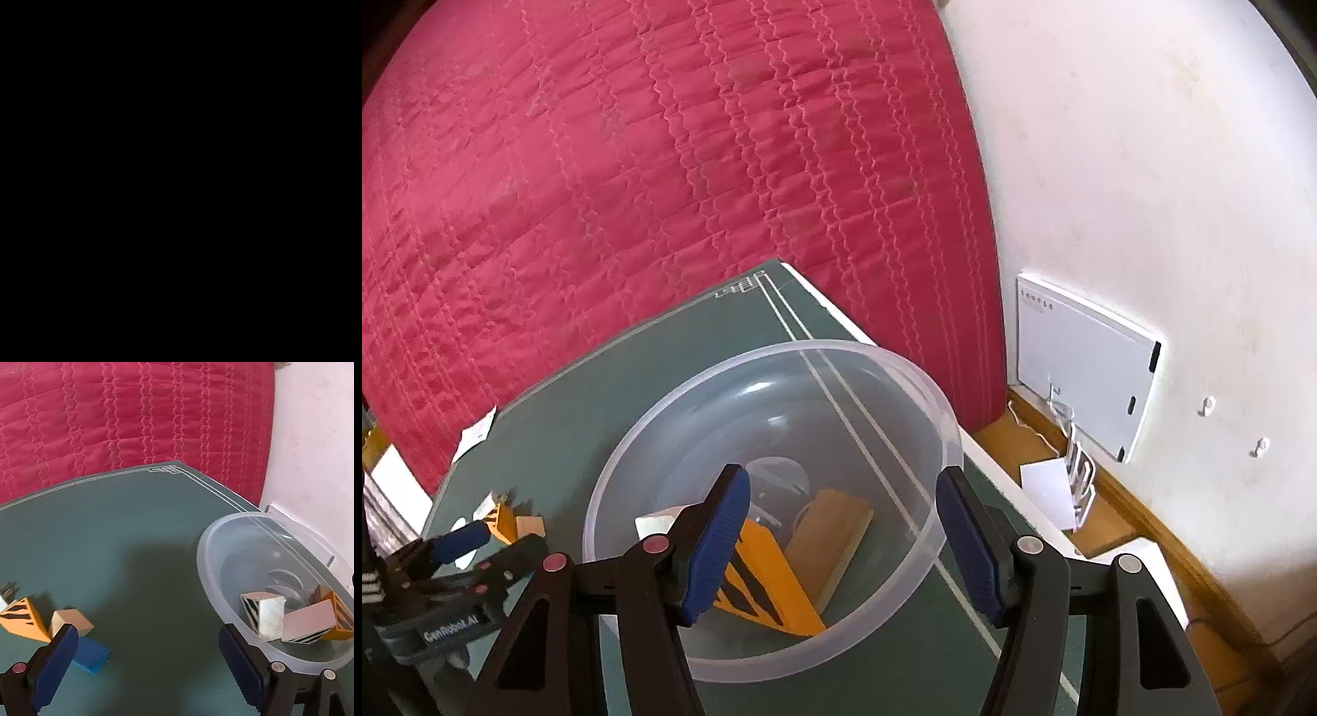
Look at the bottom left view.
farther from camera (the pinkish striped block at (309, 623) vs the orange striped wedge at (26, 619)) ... the pinkish striped block
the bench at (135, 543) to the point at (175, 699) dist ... 18.9 cm
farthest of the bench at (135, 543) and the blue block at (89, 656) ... the bench
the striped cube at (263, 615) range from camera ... 15.8 cm
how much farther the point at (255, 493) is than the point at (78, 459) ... 42.7 cm
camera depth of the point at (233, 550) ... 24.7 cm
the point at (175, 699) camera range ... 11.4 cm
